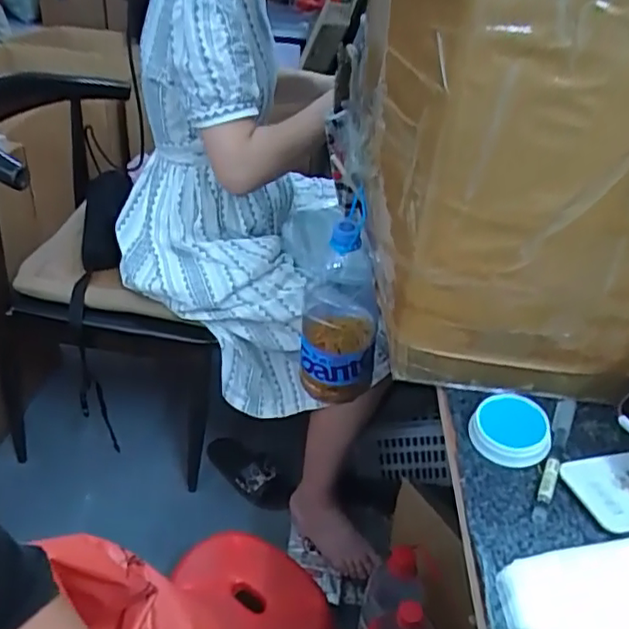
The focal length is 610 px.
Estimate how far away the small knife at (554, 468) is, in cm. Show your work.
Edge pixels: (568, 399), (537, 523)
Actual size parallel to the image plane ≈ 10.4 cm
Apparent size = √((568 − 537)² + (523 − 399)²) = 128 px
Depth = focal length × actual size ÷ apparent size = 610 × 10.4 ÷ 128 = 49.6 cm
